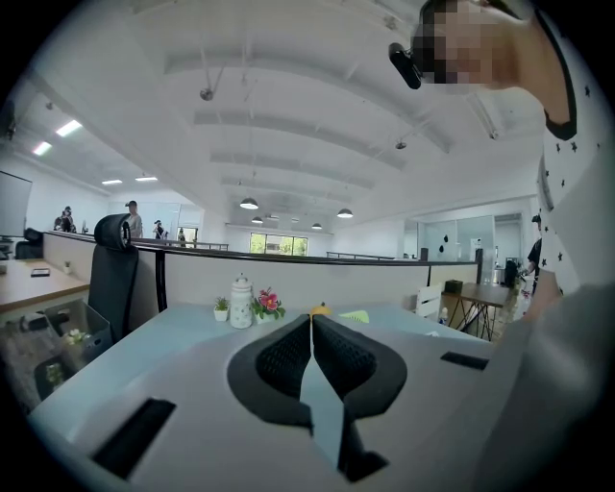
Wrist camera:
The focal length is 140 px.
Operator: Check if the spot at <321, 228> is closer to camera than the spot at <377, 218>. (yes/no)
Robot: No
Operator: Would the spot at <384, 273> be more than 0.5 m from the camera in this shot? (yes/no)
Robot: Yes
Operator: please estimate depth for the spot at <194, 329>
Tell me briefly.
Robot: It's about 0.38 m away.
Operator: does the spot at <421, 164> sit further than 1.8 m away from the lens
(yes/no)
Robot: Yes
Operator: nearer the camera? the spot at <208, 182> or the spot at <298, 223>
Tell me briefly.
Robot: Pretty sure it's the spot at <208, 182>.
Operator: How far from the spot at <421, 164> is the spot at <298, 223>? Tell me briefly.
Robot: Approximately 5.35 m.
